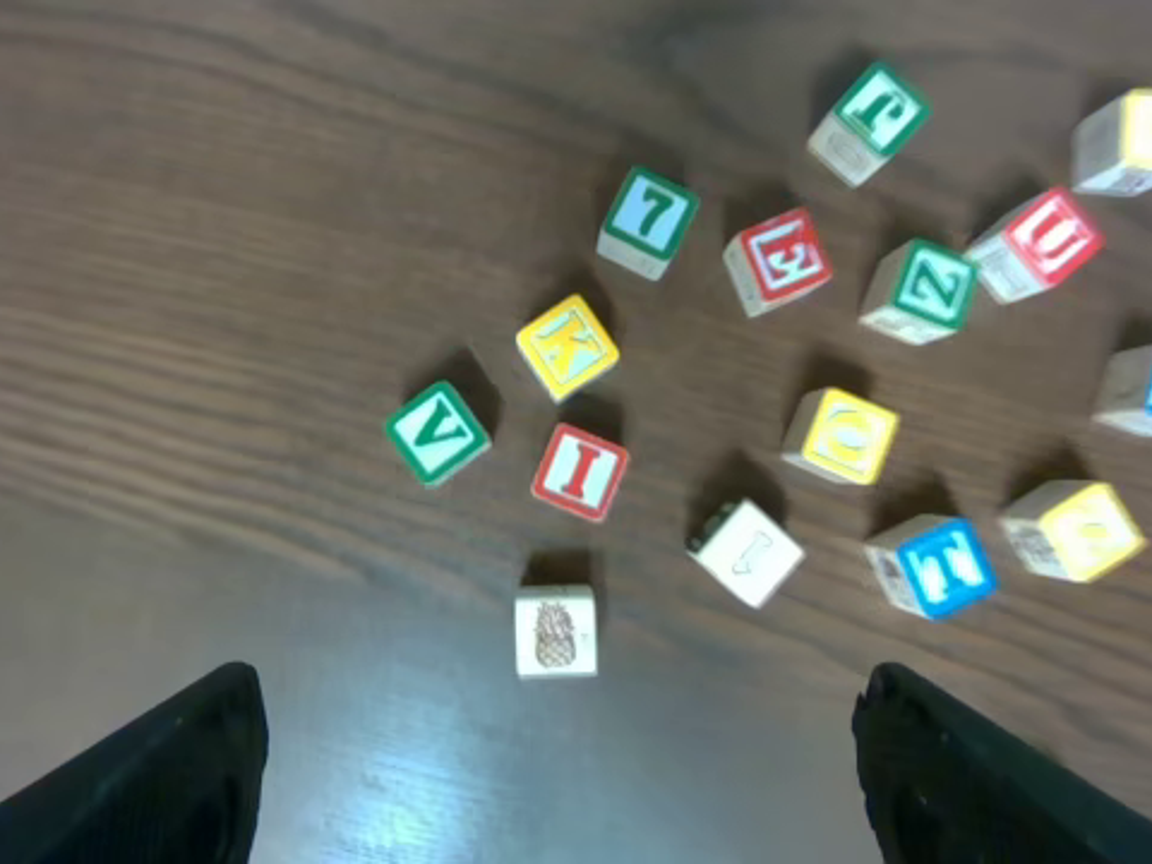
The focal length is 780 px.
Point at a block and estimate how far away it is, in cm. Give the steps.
Position in the image: (745, 548)
Opposite edges: (711, 520), (781, 582)
Size in pixels = sqrt((781 - 711)^2 + (582 - 520)^2) = 94 px
Actual size ≈ 3.5 cm
Distance from the camera = focal length * actual size / size in pixels = 780 * 3.5 / 94 = 29.0 cm
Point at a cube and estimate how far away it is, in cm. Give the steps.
Position in the image: (1138, 135)
Opposite edges: (1138, 90), (1138, 193)
Size in pixels = 193 - 90 = 103 px
Actual size ≈ 4.1 cm
Distance from the camera = focal length * actual size / size in pixels = 780 * 4.1 / 103 = 31.0 cm
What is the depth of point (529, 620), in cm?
29.6
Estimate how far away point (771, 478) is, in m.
0.330
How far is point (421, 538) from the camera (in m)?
0.327
